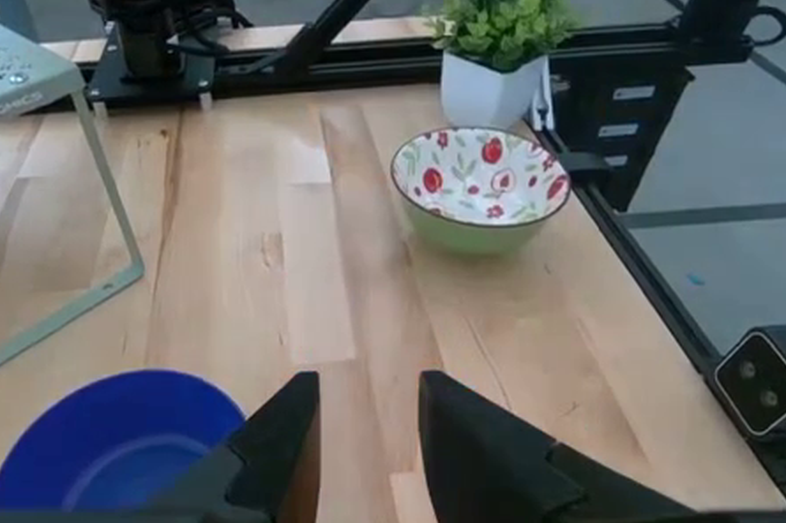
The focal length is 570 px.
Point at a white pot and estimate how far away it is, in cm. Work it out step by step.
Pixel: (486, 96)
Opposite edges: (443, 88), (532, 93)
Size in pixels = sqrt((532 - 443)^2 + (93 - 88)^2) = 89 px
Actual size ≈ 7.8 cm
Distance = focal length * actual size / size in pixels = 570 * 7.8 / 89 = 50.0 cm
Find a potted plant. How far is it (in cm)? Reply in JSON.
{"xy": [506, 20], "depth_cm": 43.5}
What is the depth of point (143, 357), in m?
0.357
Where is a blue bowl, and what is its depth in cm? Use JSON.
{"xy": [113, 444], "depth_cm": 30.4}
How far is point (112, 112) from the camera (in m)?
0.574
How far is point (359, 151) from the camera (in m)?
0.514
